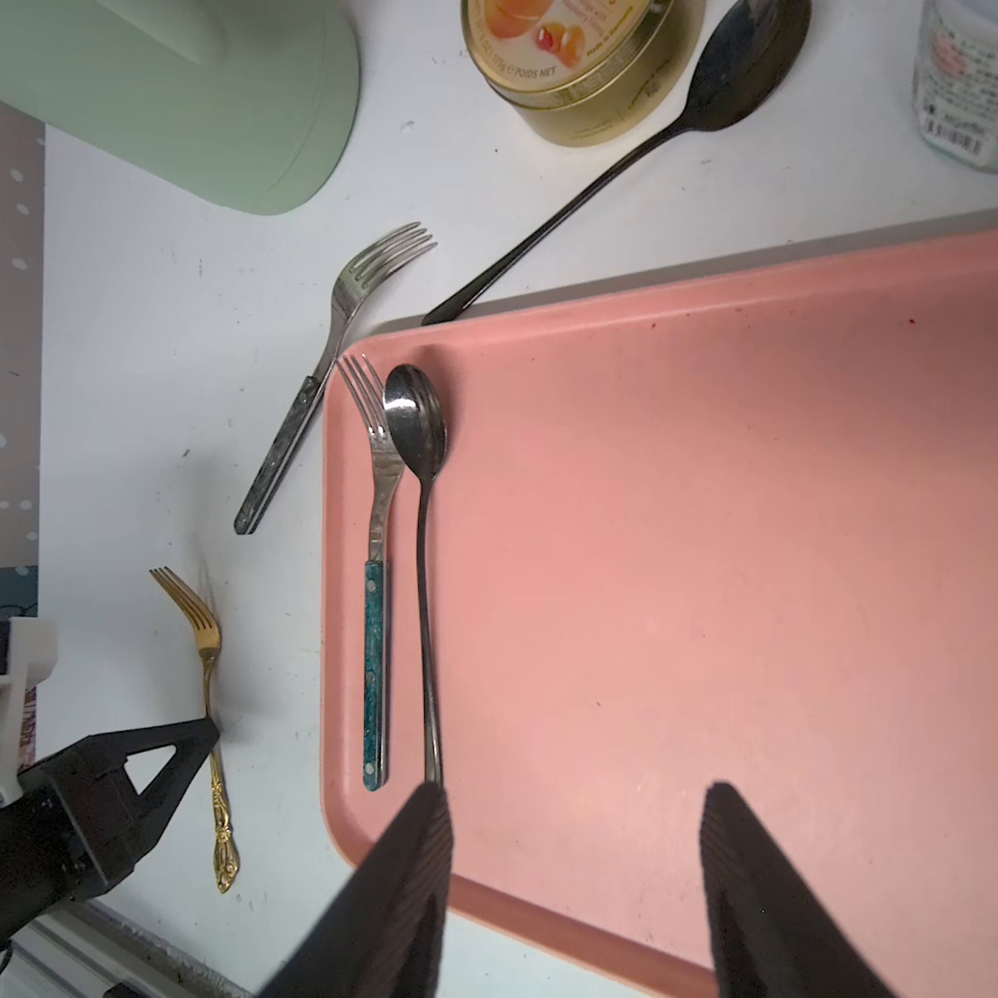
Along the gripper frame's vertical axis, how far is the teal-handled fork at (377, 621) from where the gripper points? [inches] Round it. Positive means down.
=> 4
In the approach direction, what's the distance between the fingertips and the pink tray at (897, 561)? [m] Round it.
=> 0.11
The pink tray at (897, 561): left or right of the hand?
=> right
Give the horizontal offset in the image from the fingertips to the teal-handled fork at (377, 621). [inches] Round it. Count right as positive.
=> -4
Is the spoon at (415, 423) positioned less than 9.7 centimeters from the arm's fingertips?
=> no
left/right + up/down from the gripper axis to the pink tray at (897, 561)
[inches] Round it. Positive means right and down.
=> [5, 1]
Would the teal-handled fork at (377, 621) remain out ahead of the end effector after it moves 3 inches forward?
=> yes
